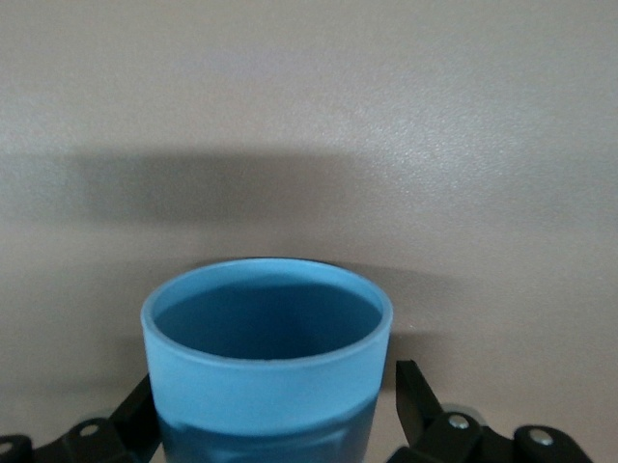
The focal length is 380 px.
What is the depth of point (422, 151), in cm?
14.5
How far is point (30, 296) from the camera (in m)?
0.159
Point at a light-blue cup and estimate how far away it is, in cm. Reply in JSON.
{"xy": [266, 347], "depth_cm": 16.1}
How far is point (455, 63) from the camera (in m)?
0.139
